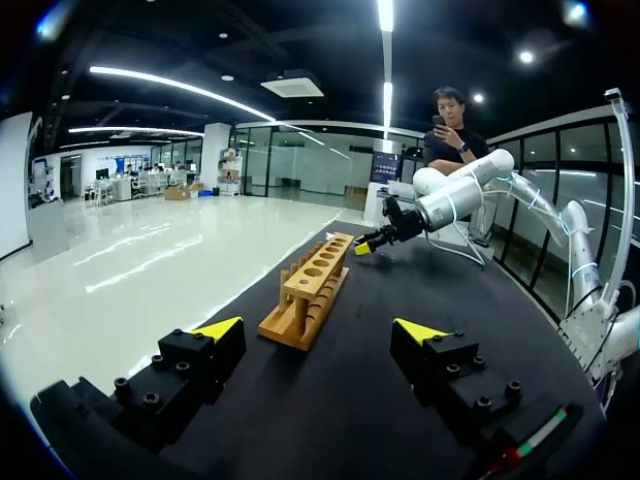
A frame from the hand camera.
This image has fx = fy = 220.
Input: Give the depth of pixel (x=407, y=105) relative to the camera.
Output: about 363.0 centimeters
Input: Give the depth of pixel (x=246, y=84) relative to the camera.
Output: about 340.5 centimeters
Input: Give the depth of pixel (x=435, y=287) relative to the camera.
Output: about 43.5 centimeters
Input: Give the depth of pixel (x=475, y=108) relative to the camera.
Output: about 273.9 centimeters
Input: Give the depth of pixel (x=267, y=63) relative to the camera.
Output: about 270.3 centimeters
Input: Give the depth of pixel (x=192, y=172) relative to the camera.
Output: about 579.8 centimeters
